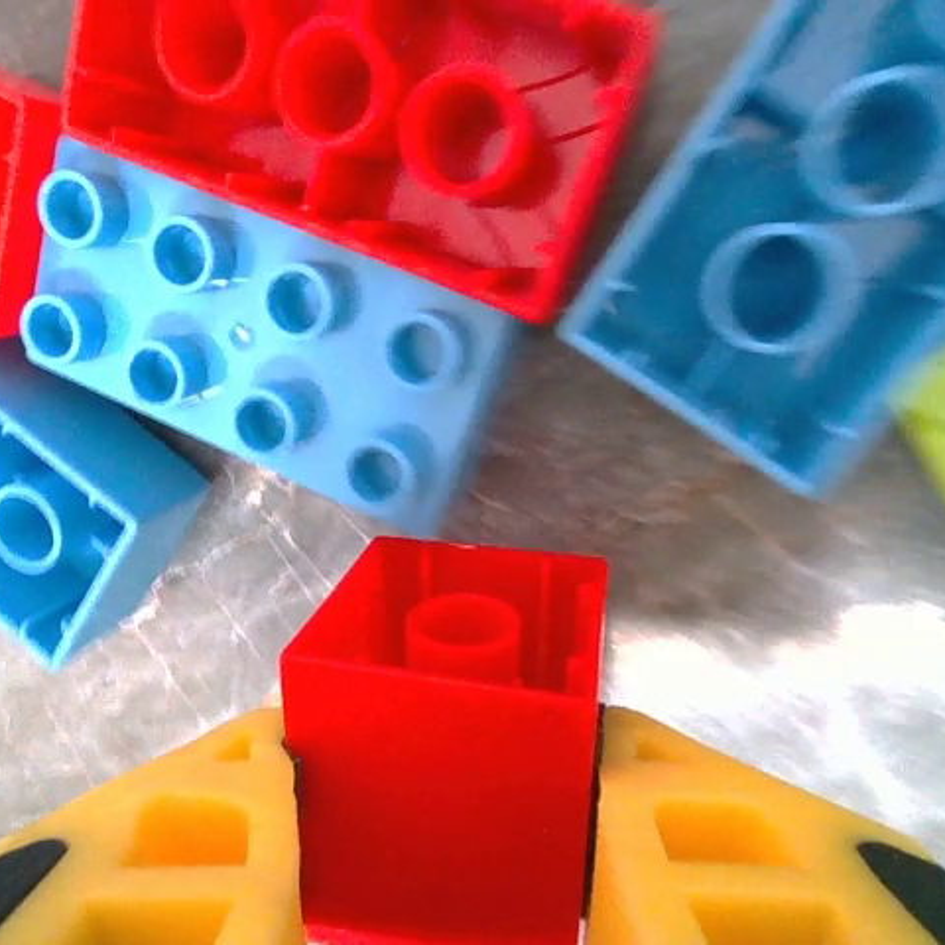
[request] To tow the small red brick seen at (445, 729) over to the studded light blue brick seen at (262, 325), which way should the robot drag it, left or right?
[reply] left
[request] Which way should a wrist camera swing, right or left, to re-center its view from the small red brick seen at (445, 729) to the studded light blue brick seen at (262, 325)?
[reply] left
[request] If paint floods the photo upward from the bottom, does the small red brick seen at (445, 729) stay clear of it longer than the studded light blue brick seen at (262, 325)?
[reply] no
